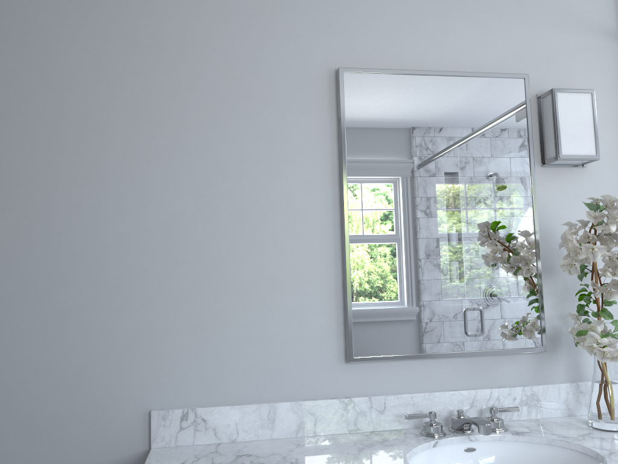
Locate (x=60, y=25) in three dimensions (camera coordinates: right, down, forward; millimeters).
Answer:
(-788, -654, 1697)

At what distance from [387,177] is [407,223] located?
17 centimetres

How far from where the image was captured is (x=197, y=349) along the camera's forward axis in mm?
1673

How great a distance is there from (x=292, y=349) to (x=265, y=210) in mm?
457

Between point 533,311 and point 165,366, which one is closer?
point 165,366

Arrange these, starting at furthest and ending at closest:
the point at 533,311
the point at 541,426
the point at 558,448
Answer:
the point at 533,311 > the point at 541,426 > the point at 558,448

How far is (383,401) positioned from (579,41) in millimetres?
1492

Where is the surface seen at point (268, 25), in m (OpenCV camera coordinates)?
(-0.14, -0.70, 1.81)

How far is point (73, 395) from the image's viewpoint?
1.60 m

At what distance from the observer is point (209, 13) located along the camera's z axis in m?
1.78

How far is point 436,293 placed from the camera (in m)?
1.78

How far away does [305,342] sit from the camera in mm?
1728

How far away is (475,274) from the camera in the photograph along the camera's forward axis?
181 centimetres

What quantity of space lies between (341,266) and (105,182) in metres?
0.80

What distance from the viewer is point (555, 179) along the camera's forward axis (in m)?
1.92

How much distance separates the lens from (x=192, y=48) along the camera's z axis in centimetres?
176

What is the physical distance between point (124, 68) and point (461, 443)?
158 centimetres

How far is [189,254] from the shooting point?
1696 mm

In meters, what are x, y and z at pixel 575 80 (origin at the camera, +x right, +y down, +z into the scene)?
(0.98, -0.56, 1.97)

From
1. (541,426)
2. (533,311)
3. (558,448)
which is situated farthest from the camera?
(533,311)

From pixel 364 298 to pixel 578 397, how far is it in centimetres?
83

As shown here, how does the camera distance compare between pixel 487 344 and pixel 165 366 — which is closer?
pixel 165 366

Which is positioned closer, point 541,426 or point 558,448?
point 558,448
